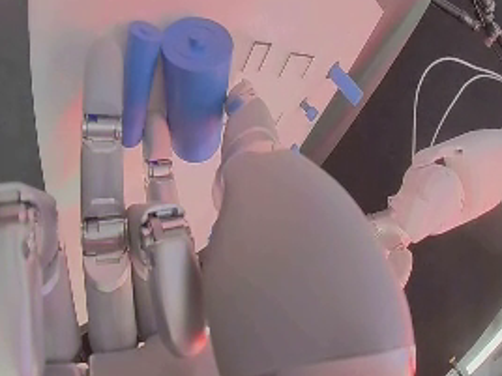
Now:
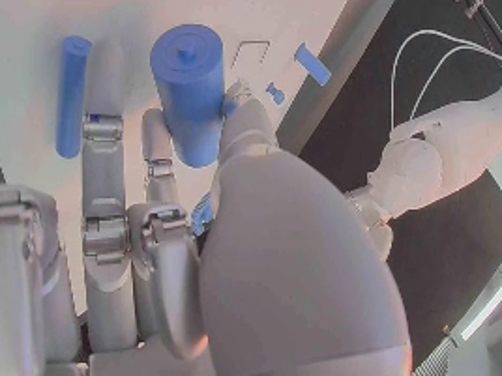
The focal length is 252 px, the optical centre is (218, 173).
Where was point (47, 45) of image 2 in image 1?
[107, 28]
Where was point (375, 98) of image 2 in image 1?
[396, 122]
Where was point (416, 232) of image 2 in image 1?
[430, 263]
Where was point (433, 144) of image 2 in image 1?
[454, 171]
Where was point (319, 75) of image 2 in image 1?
[351, 95]
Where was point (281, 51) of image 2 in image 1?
[318, 67]
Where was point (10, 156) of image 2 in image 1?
[51, 141]
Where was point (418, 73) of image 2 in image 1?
[439, 99]
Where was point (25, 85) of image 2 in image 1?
[78, 66]
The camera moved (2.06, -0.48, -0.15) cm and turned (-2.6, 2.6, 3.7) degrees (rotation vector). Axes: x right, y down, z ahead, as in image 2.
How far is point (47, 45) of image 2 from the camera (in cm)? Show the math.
Same point in image 1: (107, 28)
Lens distortion: too large to triangulate
Depth ≈ 8.9 cm
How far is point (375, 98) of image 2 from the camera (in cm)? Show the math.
Same point in image 1: (396, 122)
Lens distortion: too large to triangulate
Depth ≈ 64.8 cm
